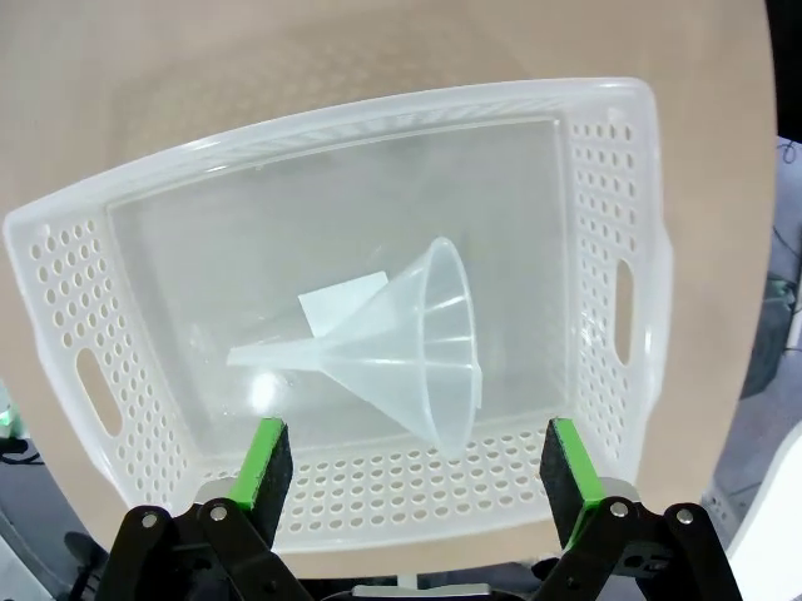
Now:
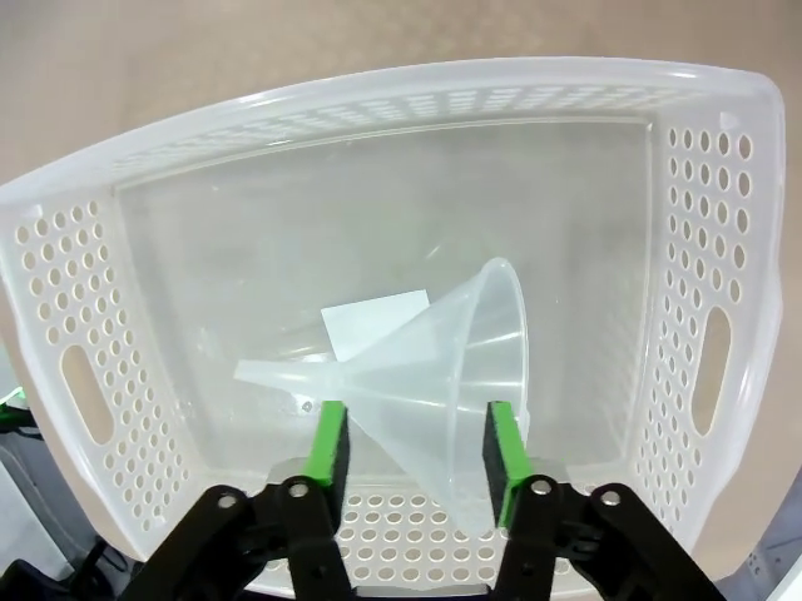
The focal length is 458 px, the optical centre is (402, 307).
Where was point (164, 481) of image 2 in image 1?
[168, 469]
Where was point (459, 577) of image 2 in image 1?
[440, 513]
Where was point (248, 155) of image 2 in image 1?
[228, 171]
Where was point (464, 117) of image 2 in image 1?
[405, 128]
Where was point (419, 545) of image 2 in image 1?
[401, 493]
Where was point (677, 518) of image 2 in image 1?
[619, 442]
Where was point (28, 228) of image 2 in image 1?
[40, 245]
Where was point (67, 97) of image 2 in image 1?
[54, 128]
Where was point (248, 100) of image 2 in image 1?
[247, 129]
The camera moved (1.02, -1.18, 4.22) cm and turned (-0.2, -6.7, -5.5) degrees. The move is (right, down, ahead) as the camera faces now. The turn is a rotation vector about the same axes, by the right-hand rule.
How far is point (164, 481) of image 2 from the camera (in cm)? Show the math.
In image 1: (168, 469)
Lens distortion: too large to triangulate
Depth by eye ~ 22.7 cm
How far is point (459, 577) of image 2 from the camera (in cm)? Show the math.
In image 1: (440, 513)
Lens distortion: too large to triangulate
Depth by eye ~ 18.7 cm
